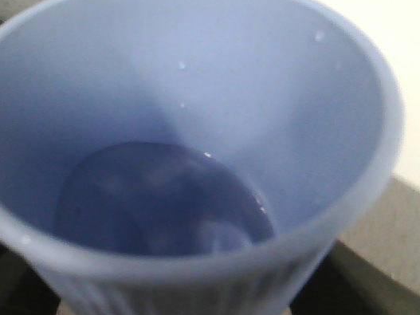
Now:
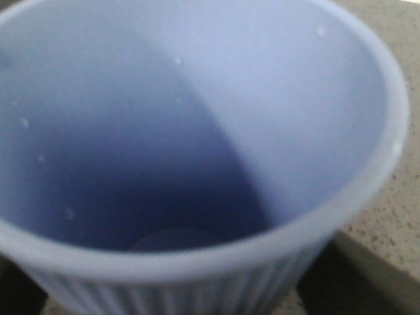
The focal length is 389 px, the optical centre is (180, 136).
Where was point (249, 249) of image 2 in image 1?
moved
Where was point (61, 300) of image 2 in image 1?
on the gripper
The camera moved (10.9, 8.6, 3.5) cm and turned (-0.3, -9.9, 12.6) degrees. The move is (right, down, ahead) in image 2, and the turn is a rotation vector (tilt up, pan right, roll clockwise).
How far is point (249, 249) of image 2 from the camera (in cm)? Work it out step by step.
Same point in image 1: it moved, so can't triangulate
Depth by eye ≈ 4.4 cm
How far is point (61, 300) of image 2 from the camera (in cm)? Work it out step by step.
Same point in image 1: it moves with the camera, so can't triangulate
Depth by eye ≈ 6.4 cm
